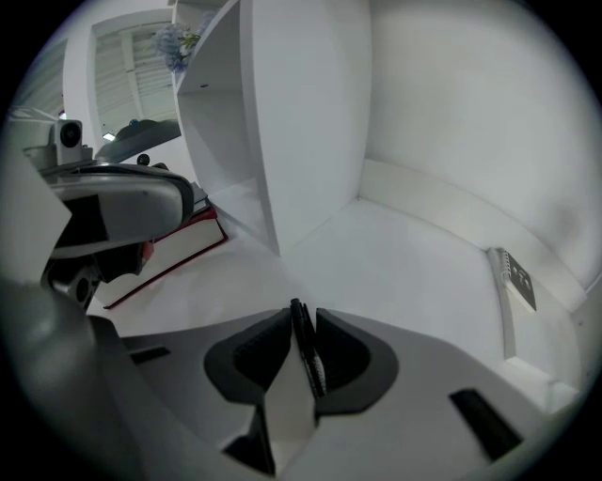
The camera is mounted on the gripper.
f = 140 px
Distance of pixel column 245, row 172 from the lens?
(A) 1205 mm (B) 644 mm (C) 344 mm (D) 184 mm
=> (C)
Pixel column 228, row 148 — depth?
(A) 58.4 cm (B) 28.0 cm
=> (B)
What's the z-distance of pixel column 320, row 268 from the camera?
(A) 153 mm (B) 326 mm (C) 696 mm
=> (A)
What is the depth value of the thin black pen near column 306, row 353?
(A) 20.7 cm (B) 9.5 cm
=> (B)
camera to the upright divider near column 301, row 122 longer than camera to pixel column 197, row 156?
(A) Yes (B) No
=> (B)
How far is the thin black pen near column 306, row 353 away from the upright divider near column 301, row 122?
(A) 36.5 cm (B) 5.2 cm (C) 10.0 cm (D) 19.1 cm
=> (D)
